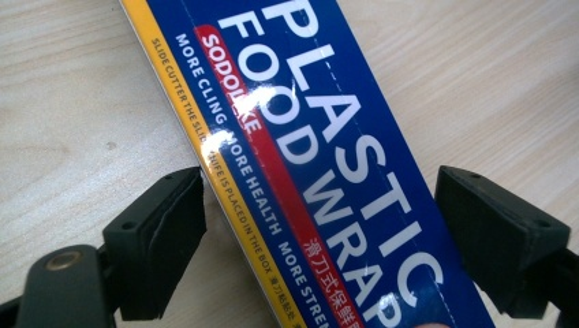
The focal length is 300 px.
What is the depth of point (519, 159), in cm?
16.0
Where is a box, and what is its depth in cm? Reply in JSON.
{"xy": [262, 69], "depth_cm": 6.4}
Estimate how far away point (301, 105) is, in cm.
6.5
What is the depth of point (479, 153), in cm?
15.4
